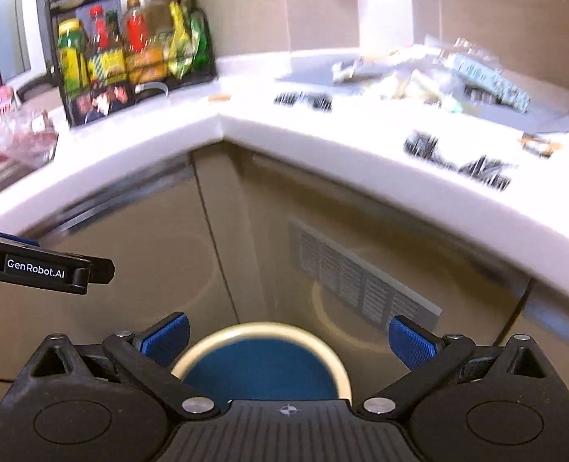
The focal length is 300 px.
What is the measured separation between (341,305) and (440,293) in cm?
16.9

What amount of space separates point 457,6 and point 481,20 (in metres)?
0.07

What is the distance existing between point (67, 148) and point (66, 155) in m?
0.07

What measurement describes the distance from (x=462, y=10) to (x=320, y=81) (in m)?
0.47

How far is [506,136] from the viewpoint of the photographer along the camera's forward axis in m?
0.24

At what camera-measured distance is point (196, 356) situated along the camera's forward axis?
470 mm

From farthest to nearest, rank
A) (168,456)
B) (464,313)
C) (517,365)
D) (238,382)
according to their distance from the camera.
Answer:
(238,382)
(464,313)
(517,365)
(168,456)

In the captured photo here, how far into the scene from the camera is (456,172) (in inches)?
6.88

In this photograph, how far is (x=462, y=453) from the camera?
0.04 metres

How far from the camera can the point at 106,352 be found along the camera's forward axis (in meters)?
0.07

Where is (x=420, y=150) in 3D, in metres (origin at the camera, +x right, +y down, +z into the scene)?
(0.093, -0.056, 0.194)

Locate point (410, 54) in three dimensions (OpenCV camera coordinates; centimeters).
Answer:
(20.1, -28.6, 40.8)

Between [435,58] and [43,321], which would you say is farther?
[435,58]

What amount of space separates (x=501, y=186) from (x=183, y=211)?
1.276 ft

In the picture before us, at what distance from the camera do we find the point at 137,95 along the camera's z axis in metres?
0.63

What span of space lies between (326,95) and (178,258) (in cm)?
31.6

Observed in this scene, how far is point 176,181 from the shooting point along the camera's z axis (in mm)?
400

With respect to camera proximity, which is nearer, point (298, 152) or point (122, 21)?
point (298, 152)

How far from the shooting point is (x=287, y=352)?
50.7cm

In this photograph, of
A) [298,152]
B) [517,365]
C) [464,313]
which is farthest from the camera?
[298,152]

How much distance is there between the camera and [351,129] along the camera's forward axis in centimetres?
24.1

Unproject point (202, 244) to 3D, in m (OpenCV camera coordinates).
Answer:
(-0.128, 0.020, 0.471)
